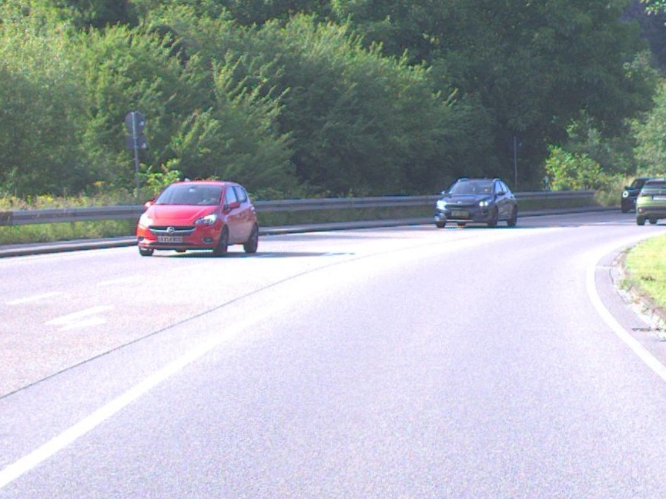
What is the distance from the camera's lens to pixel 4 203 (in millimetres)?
56954

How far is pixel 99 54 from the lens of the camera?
7714 cm

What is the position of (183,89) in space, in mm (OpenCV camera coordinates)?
(-4365, -4671, 77615)

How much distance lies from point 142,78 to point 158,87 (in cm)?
77

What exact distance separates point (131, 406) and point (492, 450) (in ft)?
11.4

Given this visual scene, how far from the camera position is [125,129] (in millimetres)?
74649

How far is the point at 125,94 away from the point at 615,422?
194 ft

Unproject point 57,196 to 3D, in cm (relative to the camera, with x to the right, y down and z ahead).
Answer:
(-703, -135, 6791)

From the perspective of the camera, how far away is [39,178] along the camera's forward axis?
64791mm

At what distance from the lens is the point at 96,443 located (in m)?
15.4

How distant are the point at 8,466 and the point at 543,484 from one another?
9.66 ft

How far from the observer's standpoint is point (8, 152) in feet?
217

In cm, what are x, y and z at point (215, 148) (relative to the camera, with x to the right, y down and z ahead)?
(-336, -289, 7570)

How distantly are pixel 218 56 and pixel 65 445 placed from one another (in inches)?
2494

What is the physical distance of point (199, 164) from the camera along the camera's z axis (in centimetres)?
7431

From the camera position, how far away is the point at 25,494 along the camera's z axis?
12974mm

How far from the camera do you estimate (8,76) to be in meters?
65.3
